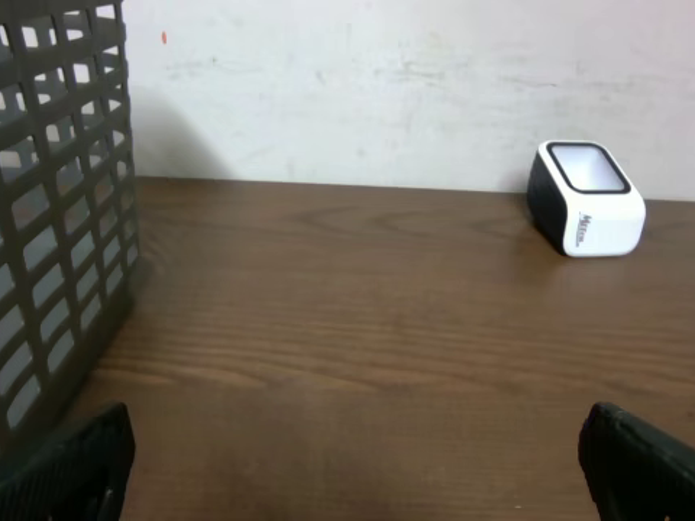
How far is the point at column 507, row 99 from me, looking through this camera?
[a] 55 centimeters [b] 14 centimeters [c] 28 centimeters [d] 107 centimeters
a
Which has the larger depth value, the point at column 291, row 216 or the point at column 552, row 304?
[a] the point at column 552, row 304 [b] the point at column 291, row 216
b
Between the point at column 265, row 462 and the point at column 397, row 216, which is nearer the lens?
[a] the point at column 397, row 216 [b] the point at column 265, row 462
b
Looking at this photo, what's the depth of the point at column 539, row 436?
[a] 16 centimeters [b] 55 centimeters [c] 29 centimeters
c
